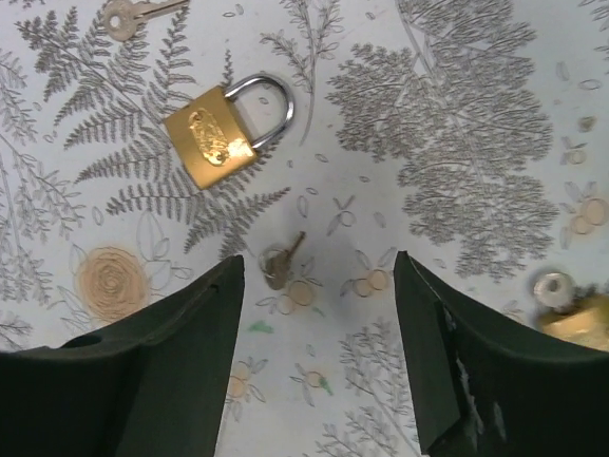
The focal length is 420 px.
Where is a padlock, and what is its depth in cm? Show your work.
Pixel: (209, 138)
Edge pixels: (179, 155), (291, 92)
Apparent span = √((291 − 179)² + (155 − 92)²) = 129 px
Actual span ≈ 5.8 cm
Depth = focal length × actual span ÷ apparent span = 420 × 5.8 ÷ 129 = 18.9 cm
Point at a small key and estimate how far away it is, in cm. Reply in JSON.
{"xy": [122, 16], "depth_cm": 19.4}
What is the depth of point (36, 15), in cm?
20.1
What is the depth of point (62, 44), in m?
0.200
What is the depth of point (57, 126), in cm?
20.5
